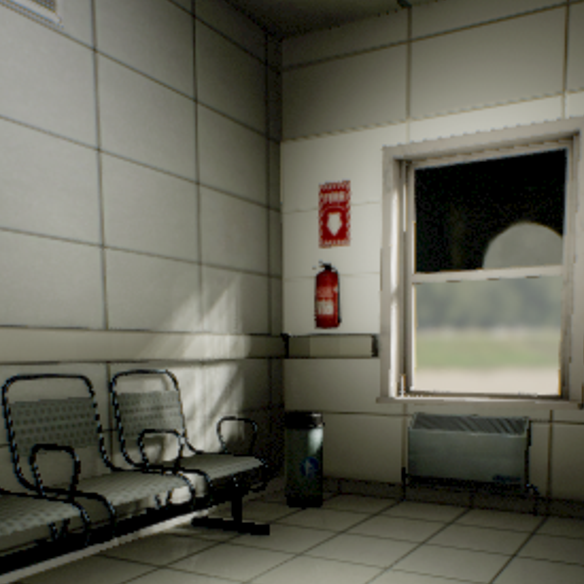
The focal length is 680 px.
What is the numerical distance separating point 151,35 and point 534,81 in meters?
2.29

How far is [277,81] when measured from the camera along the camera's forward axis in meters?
5.41

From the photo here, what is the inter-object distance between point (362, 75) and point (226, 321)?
1951mm

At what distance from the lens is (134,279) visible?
12.9 feet

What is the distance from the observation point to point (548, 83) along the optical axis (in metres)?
4.44

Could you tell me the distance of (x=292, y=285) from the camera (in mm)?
5266

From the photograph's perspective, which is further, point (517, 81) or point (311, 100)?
point (311, 100)

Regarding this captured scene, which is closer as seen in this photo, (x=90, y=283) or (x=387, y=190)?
(x=90, y=283)

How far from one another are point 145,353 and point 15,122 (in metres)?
1.28

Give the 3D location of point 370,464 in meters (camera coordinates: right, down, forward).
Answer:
(0.58, 1.28, 4.81)

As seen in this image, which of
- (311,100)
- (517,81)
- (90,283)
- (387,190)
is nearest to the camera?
(90,283)

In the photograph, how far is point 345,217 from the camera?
5.07 meters

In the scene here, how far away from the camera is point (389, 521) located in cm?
404

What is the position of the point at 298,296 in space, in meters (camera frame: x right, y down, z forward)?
(0.06, 0.08, 5.23)

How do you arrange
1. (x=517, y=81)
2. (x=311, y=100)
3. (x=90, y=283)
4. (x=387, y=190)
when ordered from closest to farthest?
1. (x=90, y=283)
2. (x=517, y=81)
3. (x=387, y=190)
4. (x=311, y=100)

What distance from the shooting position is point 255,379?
4.92 meters

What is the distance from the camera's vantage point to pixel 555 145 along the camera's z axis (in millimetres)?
4538

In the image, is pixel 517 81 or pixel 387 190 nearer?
pixel 517 81

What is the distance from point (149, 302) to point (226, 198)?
1.06 meters

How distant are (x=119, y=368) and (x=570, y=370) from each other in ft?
8.89

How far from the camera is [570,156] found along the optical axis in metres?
4.49

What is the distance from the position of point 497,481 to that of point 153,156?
9.47 ft

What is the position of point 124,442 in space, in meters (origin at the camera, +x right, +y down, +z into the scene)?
(-0.90, 0.83, 3.60)
